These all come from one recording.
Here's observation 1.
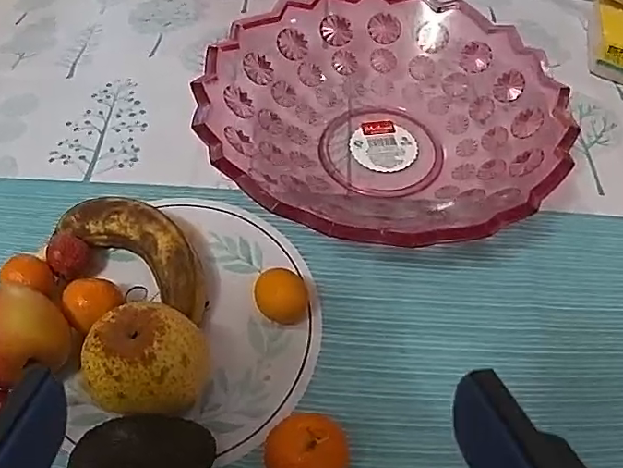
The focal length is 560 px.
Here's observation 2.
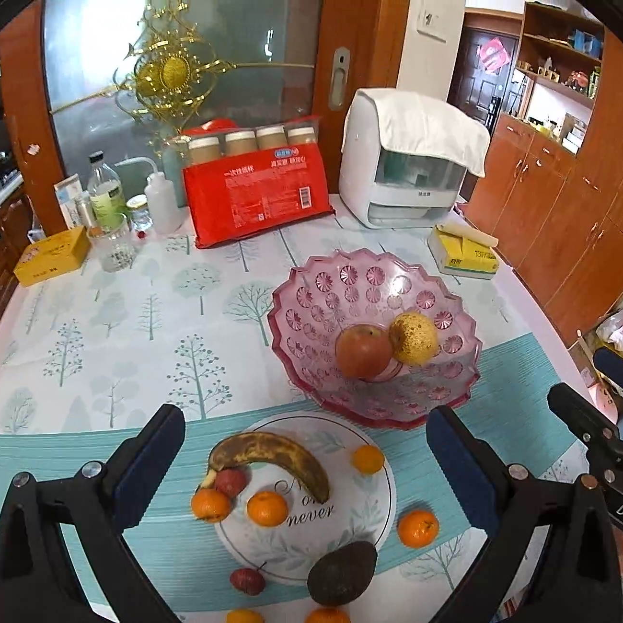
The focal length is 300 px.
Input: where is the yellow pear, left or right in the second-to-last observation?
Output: left
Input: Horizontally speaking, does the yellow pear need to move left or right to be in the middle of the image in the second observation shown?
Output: left
